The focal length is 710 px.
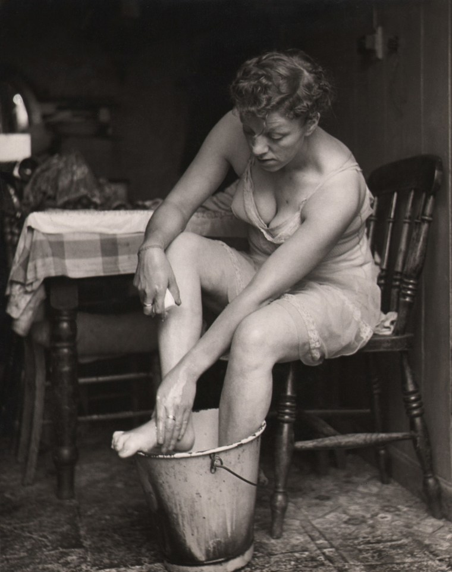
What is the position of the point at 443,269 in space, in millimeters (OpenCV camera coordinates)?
(629, -47, 2061)

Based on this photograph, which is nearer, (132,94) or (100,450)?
(100,450)

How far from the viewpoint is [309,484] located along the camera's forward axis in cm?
232

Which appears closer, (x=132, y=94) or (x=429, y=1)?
(x=429, y=1)

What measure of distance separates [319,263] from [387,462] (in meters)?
0.79

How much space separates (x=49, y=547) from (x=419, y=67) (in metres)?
1.72

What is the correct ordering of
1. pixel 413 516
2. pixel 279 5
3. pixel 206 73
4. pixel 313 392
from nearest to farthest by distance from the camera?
pixel 413 516
pixel 313 392
pixel 279 5
pixel 206 73

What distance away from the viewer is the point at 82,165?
2.91 m

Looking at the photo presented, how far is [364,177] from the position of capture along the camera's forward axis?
8.75 feet

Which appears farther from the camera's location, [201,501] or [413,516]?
[413,516]

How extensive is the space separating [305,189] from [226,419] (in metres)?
0.65

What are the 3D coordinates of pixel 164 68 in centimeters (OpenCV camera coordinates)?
(-42, -146, 482)

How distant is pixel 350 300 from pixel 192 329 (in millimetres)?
474

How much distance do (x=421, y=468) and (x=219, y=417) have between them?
2.39ft

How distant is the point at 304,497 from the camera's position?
2.20 m

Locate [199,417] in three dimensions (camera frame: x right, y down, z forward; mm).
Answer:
(-66, 329, 1792)

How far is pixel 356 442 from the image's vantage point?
197 centimetres

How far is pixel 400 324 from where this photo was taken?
2051mm

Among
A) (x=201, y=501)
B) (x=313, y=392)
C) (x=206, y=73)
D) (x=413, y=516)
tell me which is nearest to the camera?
(x=201, y=501)

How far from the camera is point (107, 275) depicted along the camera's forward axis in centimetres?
229

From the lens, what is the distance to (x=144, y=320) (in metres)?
2.62

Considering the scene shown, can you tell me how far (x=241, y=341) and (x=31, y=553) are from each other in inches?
32.0

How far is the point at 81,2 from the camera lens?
4.60m
